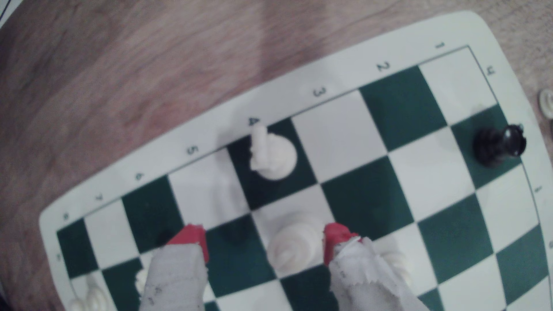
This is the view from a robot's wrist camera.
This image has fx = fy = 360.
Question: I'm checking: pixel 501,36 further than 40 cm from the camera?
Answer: nope

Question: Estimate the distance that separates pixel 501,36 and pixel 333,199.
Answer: The distance from pixel 501,36 to pixel 333,199 is 15.1 cm.

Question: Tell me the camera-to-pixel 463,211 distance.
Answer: From the viewpoint of this photo, pixel 463,211 is 16.5 cm away.

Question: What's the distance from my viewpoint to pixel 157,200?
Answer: Pixel 157,200 is at a depth of 19.1 cm.

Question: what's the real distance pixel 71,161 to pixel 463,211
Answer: Pixel 71,161 and pixel 463,211 sit about 25.0 cm from each other.

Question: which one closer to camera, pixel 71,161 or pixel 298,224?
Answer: Of pixel 71,161 and pixel 298,224, the lower depth value goes to pixel 298,224.

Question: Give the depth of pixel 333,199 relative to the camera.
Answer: Pixel 333,199 sits 17.6 cm from the camera.

